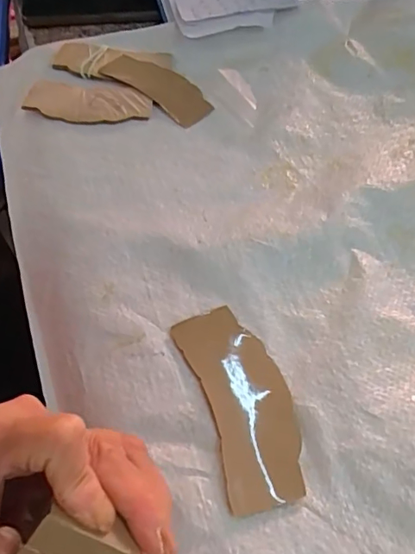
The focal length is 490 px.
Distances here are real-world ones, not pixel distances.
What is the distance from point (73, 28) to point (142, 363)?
382 mm

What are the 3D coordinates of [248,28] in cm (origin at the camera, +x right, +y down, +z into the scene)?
(4.2, -25.7, 48.1)

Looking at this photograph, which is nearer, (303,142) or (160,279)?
(160,279)

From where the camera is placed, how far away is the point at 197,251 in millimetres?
337

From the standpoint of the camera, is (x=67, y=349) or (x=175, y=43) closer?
(x=67, y=349)

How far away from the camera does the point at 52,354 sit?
1.061ft

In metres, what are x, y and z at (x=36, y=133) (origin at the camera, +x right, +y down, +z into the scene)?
(-0.149, -0.126, 0.415)

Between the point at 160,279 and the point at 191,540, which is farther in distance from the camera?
the point at 160,279

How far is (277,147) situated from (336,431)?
0.763 feet

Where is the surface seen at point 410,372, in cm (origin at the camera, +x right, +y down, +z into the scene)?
(12.3, 5.7, 30.1)

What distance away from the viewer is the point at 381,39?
1.598 feet

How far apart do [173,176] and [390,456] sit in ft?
0.792

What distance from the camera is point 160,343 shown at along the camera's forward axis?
305 mm

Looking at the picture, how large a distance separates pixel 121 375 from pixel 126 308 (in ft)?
0.144

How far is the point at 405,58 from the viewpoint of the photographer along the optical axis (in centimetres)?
47.1

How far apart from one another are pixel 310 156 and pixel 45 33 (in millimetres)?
315

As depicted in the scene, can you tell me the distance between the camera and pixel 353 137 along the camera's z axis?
16.71 inches

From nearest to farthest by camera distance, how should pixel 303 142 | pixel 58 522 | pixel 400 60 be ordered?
1. pixel 58 522
2. pixel 303 142
3. pixel 400 60

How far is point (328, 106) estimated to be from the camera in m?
0.450

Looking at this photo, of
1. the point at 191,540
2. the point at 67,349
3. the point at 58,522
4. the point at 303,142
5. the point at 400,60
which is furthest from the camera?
the point at 400,60

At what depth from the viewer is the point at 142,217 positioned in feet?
1.166

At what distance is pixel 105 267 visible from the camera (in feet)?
1.096

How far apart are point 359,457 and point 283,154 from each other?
241mm
